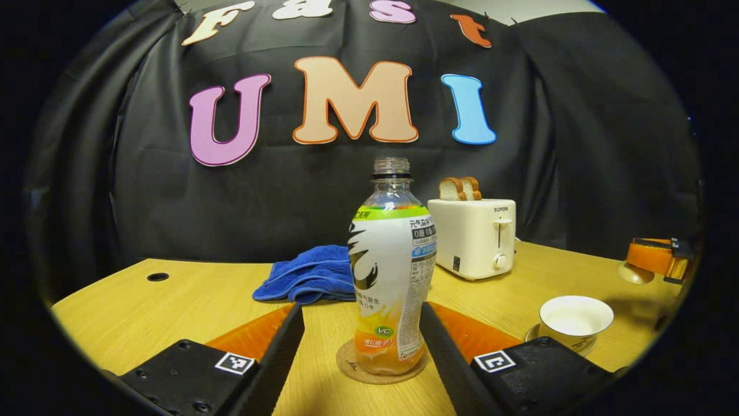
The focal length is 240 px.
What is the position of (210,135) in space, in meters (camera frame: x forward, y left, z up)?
(0.530, 0.463, 0.243)

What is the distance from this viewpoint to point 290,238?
1.986 feet

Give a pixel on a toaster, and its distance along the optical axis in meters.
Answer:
(473, 234), 0.351 meters

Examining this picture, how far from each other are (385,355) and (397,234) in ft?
0.373

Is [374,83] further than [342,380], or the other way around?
[374,83]

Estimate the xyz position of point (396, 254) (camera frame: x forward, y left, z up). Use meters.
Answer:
(0.128, -0.015, -0.030)

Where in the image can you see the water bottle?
[391, 267]

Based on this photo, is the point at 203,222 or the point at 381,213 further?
the point at 203,222

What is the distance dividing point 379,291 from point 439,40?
1000 mm

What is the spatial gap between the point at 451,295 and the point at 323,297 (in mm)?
194

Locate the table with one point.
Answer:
(138, 311)

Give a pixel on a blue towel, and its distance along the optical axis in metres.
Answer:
(311,276), 0.320 metres

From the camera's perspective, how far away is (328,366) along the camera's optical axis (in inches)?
6.66

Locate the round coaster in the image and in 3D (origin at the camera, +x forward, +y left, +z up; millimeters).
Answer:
(350, 369), at (160, 16, -165)

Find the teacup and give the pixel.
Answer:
[574, 319]

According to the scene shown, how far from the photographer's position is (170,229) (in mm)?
503

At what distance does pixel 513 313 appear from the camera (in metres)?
0.234

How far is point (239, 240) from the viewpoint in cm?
57.2

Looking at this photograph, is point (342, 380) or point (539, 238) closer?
point (342, 380)

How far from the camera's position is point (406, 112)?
64.5cm

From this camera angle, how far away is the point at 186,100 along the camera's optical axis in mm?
491

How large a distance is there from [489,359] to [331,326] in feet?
0.742

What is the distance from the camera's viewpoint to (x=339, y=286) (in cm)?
31.2
